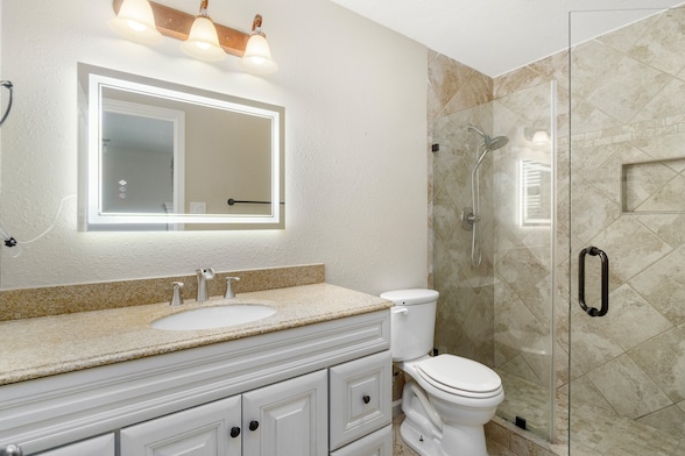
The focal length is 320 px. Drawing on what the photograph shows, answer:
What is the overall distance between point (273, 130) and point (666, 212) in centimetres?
207

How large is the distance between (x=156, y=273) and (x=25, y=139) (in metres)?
0.61

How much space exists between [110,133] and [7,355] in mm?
804

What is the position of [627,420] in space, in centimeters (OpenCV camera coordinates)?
(160, 108, 177)

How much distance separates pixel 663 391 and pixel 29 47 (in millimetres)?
3152

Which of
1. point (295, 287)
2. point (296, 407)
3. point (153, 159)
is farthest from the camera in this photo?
point (295, 287)

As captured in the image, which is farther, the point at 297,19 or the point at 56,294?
the point at 297,19

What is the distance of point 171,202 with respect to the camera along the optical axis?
1.35 m

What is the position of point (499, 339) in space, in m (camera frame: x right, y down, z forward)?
(1.03, 0.73, 2.09)

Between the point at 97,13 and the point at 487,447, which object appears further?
the point at 487,447

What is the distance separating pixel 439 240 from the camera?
2.19 metres

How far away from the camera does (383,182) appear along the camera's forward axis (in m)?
1.97

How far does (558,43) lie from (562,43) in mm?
20

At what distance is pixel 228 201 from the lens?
1479 millimetres

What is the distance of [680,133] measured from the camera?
5.14 ft

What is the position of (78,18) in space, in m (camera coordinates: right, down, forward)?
(-0.94, -0.75, 1.19)

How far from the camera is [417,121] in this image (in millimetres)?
2128

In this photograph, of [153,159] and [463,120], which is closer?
[153,159]

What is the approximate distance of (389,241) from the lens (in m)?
1.99

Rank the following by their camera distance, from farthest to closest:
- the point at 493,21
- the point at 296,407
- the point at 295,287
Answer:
the point at 493,21
the point at 295,287
the point at 296,407

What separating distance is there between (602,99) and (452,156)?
907 millimetres

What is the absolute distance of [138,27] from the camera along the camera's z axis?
48.3 inches

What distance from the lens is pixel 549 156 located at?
5.50 feet
